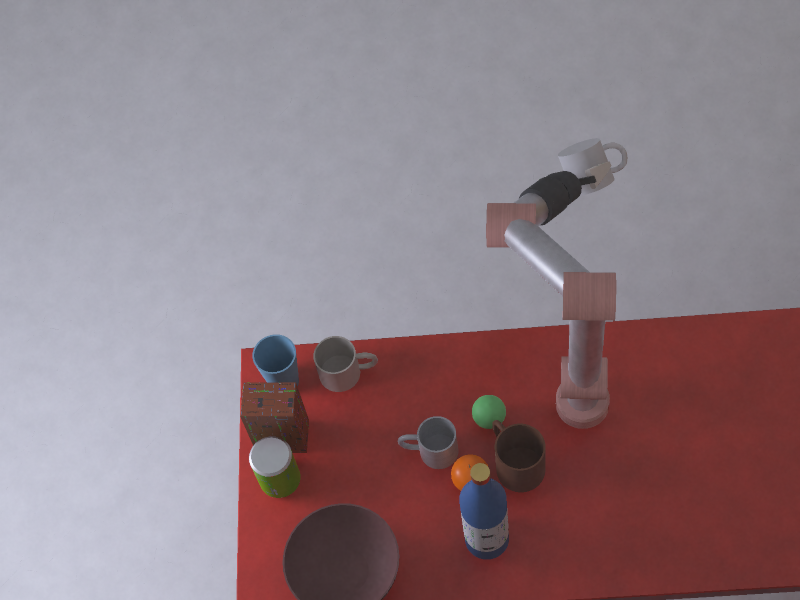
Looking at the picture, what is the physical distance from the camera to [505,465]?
2.426 metres

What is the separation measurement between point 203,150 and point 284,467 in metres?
1.665

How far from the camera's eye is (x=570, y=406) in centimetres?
254.0

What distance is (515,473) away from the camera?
7.985ft

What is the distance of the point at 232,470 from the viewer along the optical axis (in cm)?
345.9

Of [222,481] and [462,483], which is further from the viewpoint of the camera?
[222,481]

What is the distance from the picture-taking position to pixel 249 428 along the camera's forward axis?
249.1 cm

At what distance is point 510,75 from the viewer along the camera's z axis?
3.958 meters

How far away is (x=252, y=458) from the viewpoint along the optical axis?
2463 mm

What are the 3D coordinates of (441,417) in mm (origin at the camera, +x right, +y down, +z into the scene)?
(72, 205, 2506)

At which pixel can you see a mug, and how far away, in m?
(519, 456), 2.536 m

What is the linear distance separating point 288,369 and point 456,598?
49.5 centimetres

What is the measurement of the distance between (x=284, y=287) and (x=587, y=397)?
1.391 meters

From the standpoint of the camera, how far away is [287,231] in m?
3.775

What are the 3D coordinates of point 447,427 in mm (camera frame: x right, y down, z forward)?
(84, 224, 2529)

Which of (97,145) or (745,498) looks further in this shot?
(97,145)

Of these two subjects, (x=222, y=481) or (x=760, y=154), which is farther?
(x=760, y=154)

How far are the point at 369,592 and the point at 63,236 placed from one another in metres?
1.762
